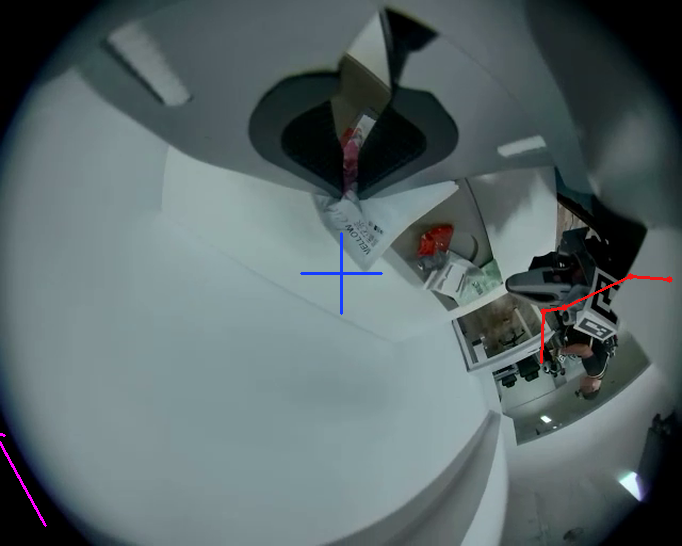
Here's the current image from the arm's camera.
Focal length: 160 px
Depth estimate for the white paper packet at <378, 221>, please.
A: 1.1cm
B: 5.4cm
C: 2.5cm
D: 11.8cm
D
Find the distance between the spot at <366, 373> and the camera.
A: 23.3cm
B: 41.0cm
B
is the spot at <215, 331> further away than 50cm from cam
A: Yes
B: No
B
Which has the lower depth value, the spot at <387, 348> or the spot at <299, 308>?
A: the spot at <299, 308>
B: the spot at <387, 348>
A
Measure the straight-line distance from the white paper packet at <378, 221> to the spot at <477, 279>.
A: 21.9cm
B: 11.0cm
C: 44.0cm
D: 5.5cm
A
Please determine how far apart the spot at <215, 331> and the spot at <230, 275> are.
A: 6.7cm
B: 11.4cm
B
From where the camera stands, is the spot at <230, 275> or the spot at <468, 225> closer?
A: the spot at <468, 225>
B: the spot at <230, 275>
A
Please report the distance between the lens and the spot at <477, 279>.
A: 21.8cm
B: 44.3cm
A
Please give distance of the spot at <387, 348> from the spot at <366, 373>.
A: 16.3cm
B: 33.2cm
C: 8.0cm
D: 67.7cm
A
